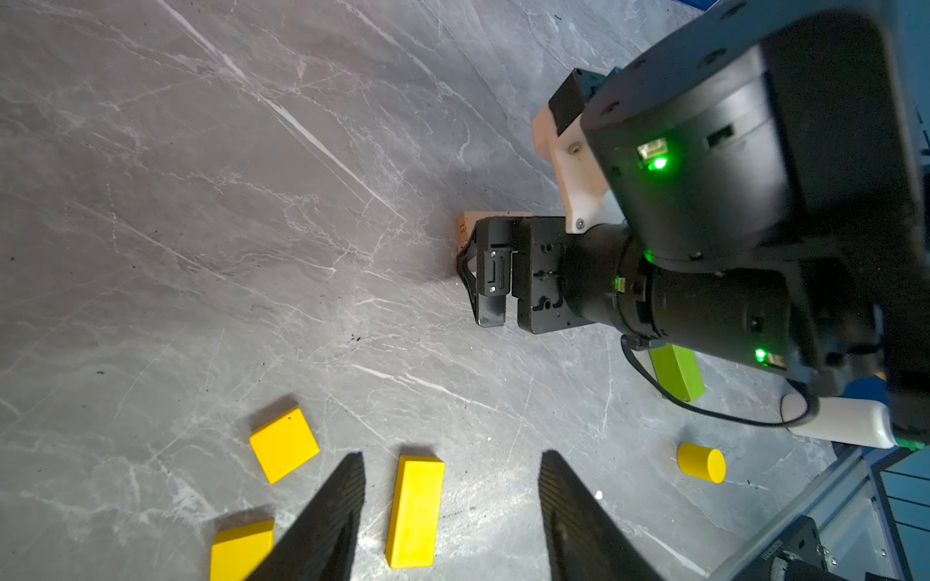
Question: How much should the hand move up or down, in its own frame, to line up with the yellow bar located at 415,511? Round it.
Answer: Down by 6 in

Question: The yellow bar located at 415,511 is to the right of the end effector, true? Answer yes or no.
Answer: No

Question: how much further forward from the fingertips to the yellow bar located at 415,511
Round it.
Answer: About 3 in

